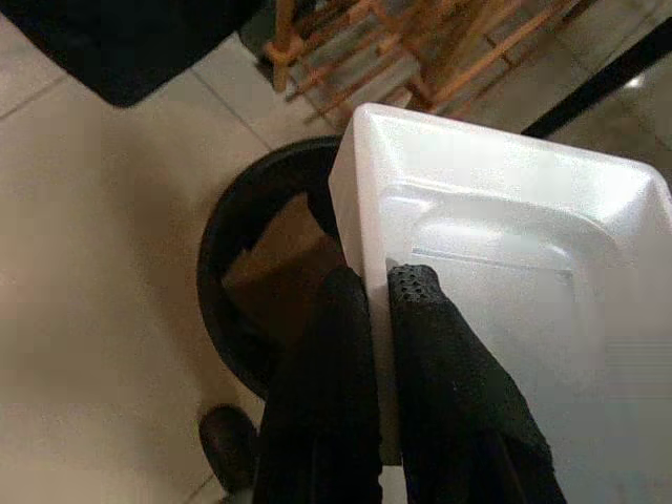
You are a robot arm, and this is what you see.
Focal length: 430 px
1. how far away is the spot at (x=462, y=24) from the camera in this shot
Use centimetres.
Approx. 30.6cm.
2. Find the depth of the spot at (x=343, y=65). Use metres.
Approx. 0.650m.
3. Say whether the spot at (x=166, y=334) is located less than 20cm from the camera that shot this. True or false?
False.
